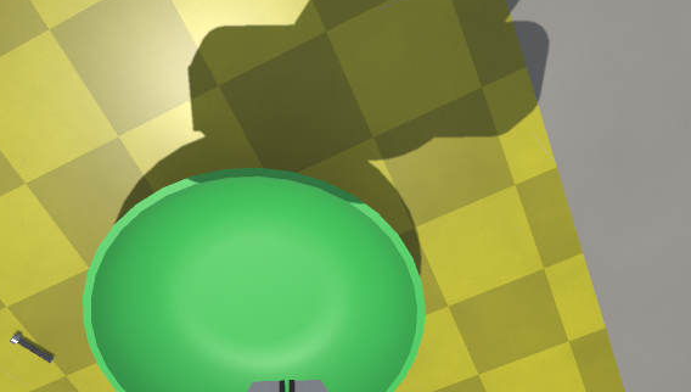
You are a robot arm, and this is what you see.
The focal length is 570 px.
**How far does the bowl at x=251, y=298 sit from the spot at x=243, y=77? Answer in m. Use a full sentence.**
The vector from the spot at x=243, y=77 to the bowl at x=251, y=298 has a length of 0.093 m.

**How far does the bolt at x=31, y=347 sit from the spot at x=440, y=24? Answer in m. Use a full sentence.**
The vector from the spot at x=440, y=24 to the bolt at x=31, y=347 has a length of 0.216 m.

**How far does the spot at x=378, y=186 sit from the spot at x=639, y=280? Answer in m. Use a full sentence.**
The vector from the spot at x=639, y=280 to the spot at x=378, y=186 has a length of 0.124 m.

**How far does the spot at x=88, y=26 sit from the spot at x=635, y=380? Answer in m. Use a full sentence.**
The vector from the spot at x=635, y=380 to the spot at x=88, y=26 has a length of 0.284 m.

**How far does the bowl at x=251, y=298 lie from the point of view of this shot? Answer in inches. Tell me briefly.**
The bowl at x=251, y=298 is at a depth of 9.3 in.

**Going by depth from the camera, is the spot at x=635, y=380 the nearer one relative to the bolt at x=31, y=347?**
no

